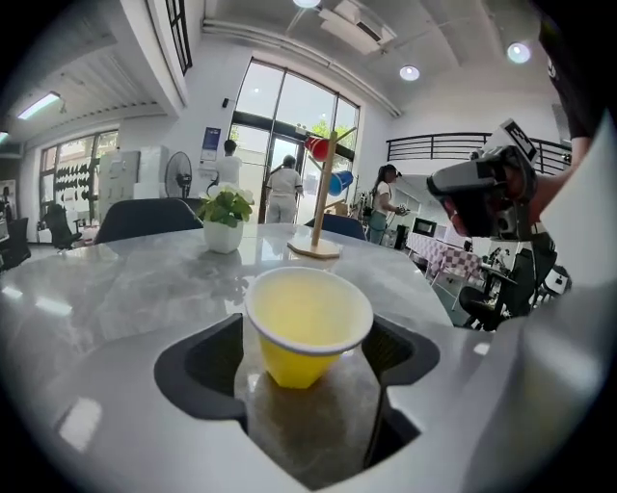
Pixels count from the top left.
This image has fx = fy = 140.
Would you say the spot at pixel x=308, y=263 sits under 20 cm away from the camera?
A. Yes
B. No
B
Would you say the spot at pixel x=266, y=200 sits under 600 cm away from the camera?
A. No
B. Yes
B
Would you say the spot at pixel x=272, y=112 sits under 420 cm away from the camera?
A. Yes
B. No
A
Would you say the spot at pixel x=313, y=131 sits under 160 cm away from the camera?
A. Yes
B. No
B
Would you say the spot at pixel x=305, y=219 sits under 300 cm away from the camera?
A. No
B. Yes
A
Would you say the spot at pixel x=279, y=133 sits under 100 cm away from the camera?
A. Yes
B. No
B
